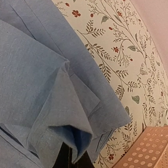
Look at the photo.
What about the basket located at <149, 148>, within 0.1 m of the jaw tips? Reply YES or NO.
NO
